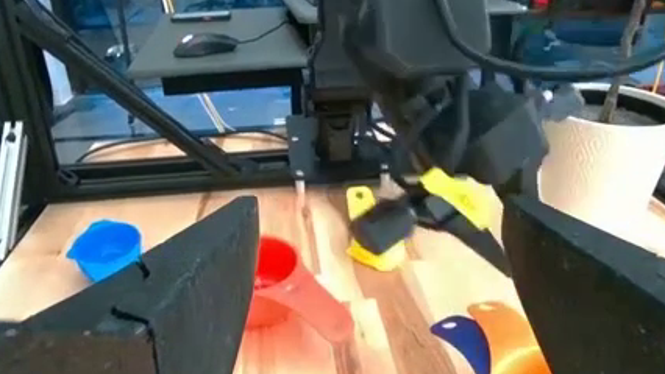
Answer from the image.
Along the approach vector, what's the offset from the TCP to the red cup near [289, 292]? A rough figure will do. Close to 22 cm.
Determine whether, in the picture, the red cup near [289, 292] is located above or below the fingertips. In the picture, the red cup near [289, 292] is below the fingertips.
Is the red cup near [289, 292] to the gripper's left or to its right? The red cup near [289, 292]? left.
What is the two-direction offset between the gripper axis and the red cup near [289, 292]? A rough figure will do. Shift 5 cm to the left and 20 cm down.
